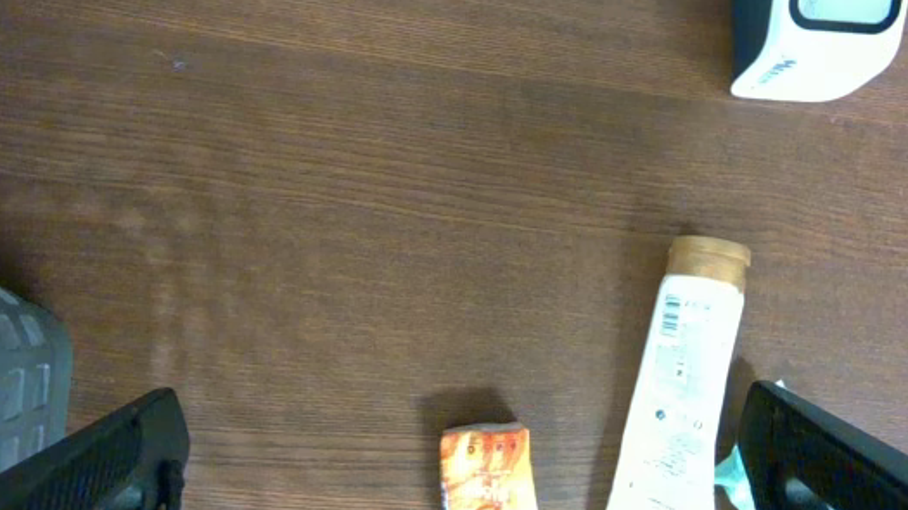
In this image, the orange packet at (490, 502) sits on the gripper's right.
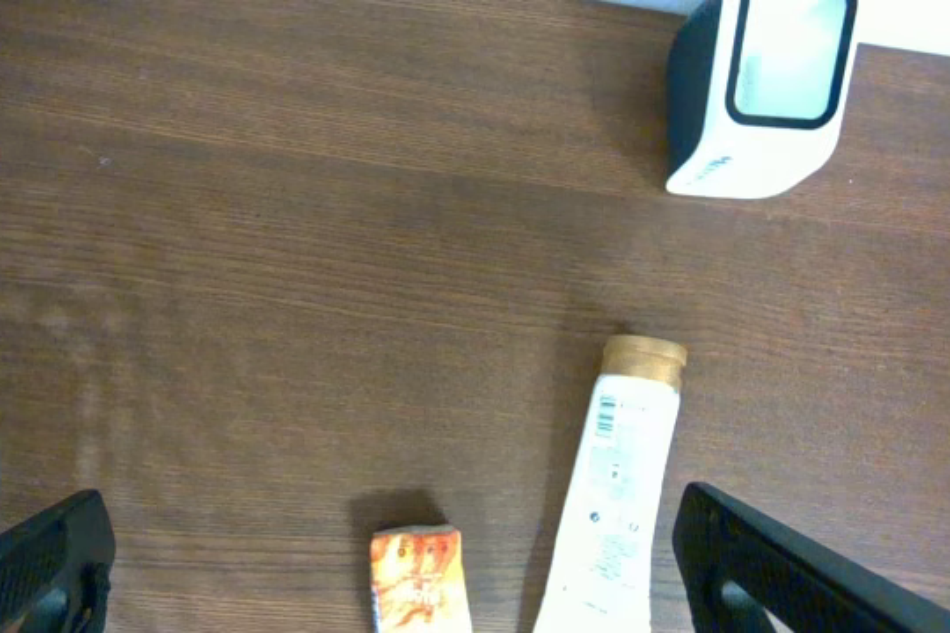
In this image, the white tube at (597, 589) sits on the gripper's right.
